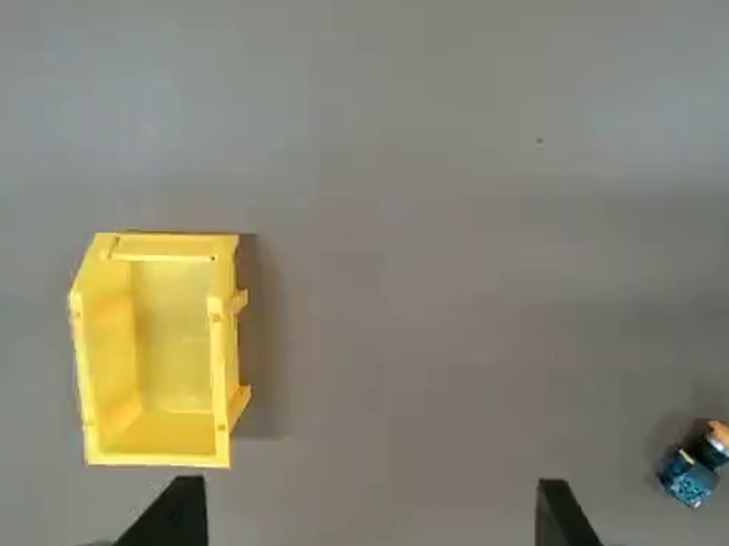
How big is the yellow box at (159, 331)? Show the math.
True size ≈ 18.5 cm
Opposite edges: (159, 234), (159, 464)
Size in the image = 464 − 234 = 230 px
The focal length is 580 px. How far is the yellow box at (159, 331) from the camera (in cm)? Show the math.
Distance from the camera = focal length × true size / size in the image = 580 × 18.5 / 230 = 46.7 cm
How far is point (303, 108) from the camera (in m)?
0.463
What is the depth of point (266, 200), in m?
0.481
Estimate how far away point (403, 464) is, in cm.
54.5
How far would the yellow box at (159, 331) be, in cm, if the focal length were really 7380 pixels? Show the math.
Distance from the camera = focal length × true size / size in the image = 7380 × 18.5 / 230 = 593.6 cm
